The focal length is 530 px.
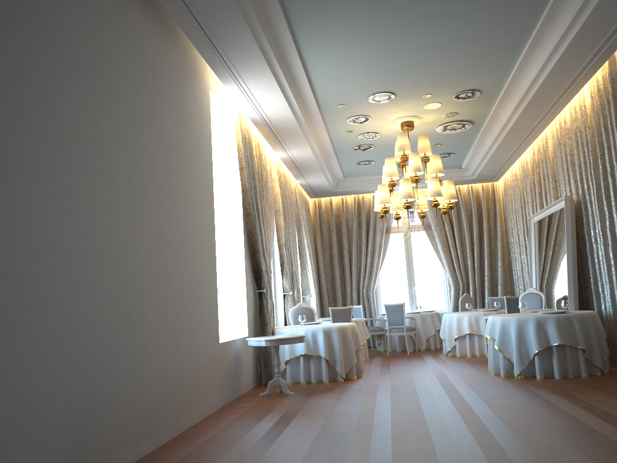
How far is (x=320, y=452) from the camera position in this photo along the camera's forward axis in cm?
422

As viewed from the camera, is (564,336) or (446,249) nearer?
(564,336)

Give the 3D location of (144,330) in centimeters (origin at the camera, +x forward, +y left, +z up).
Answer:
(463, 142, -85)

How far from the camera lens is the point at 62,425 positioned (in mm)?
3392

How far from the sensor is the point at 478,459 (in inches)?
149

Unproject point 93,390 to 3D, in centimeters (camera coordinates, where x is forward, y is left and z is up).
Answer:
(377, 152, -112)

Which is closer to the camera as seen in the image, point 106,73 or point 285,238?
point 106,73

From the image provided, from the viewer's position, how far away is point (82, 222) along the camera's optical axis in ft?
12.5

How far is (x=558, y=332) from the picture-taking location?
7120 millimetres

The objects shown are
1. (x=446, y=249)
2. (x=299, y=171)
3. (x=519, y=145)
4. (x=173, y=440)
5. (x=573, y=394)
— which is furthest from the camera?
(x=446, y=249)

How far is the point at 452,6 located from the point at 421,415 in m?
4.38

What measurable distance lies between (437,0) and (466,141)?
5628mm

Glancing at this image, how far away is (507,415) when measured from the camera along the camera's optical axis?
5.09m

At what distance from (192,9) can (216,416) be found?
4.27 m

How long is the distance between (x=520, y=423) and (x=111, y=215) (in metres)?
3.93

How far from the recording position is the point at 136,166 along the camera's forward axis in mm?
4732

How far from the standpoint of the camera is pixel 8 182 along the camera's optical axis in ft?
10.1

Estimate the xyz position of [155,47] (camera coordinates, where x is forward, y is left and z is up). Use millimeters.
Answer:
(5364, 1540, 1848)

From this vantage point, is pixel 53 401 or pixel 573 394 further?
pixel 573 394

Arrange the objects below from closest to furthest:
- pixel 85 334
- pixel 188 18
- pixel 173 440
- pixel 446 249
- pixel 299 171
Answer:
pixel 85 334 < pixel 173 440 < pixel 188 18 < pixel 299 171 < pixel 446 249

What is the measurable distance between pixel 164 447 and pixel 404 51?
211 inches

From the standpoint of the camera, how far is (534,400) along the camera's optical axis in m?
5.72

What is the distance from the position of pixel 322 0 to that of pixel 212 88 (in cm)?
218
